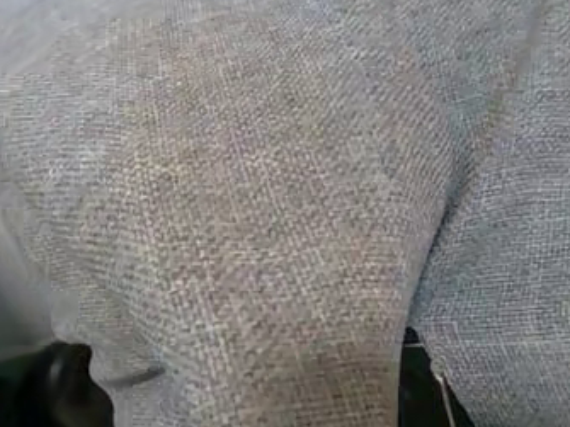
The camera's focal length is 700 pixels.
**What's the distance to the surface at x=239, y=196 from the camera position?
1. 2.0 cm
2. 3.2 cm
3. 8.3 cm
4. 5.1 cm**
3

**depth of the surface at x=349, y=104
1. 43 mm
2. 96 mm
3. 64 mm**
2

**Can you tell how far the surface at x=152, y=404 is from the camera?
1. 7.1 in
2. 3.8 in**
2

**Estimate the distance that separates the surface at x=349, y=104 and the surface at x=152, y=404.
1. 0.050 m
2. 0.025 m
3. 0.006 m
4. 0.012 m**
1

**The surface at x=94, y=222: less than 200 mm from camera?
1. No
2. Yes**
2

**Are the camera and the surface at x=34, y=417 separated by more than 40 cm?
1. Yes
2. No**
1

